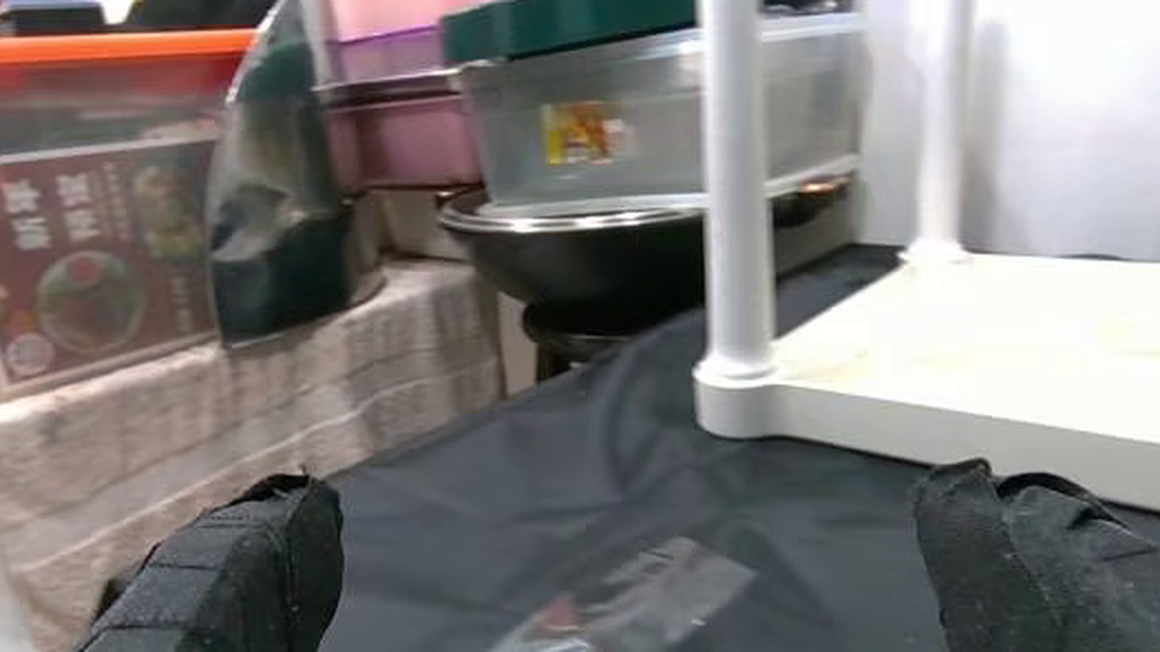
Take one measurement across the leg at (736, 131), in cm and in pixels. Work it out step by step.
Actual size: about 3.2 cm
Edges: (703, 131), (765, 131)
Apparent size = 765 - 703 = 62 px
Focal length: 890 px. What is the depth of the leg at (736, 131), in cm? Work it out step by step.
Distance = focal length * actual size / apparent size = 890 * 3.2 / 62 = 45.9 cm
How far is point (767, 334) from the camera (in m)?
0.513
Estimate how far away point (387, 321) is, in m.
0.945
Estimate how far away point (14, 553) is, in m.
0.719
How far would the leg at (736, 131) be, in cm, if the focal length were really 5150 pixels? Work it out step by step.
Distance = focal length * actual size / apparent size = 5150 * 3.2 / 62 = 265.8 cm
